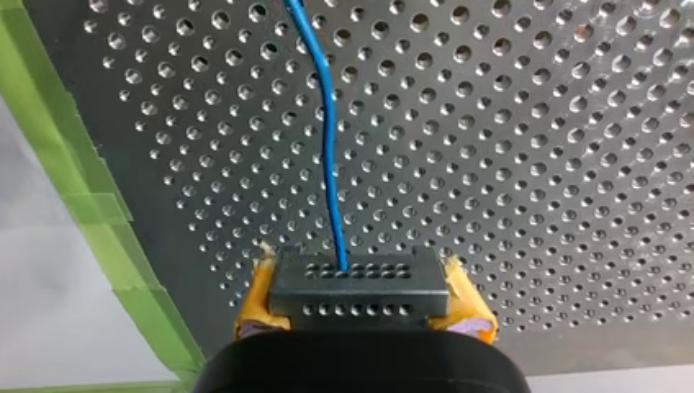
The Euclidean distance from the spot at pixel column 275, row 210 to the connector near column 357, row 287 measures 0.22 metres.
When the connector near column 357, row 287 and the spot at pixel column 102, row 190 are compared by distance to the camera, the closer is the connector near column 357, row 287.
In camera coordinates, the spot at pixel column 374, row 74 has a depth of 0.27 metres.
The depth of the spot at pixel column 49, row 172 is 0.32 metres.
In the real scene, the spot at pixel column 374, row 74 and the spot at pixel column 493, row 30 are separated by 0.06 metres, point to point.
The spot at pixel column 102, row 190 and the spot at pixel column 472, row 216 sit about 0.25 metres from each other.
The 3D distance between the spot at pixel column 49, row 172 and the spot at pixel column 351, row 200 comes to 0.20 metres.
